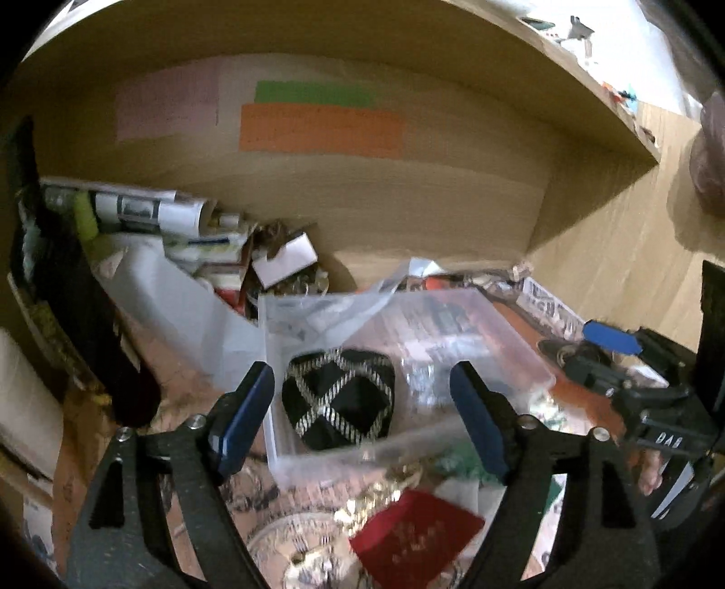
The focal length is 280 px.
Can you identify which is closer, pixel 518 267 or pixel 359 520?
pixel 359 520

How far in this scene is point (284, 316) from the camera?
28.4cm

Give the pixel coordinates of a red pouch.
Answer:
[415, 533]

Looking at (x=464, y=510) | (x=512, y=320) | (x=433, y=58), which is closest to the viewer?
(x=464, y=510)

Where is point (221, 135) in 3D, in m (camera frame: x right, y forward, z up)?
(-0.172, 0.269, 0.192)

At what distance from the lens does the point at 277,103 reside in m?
0.266

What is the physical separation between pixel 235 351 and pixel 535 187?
554 mm

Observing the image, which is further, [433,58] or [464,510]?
[433,58]

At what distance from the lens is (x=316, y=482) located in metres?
0.188

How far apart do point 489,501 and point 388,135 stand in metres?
0.405

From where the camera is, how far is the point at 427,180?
1.241 feet

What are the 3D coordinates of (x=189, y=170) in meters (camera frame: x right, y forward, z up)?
(-0.220, 0.279, 0.156)

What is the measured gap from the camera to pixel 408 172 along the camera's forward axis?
0.365m

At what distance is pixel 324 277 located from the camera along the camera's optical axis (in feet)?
1.188

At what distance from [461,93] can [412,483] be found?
0.468 meters

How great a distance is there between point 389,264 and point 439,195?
0.449 feet

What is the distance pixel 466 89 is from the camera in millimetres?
297

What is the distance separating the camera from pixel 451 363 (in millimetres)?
324
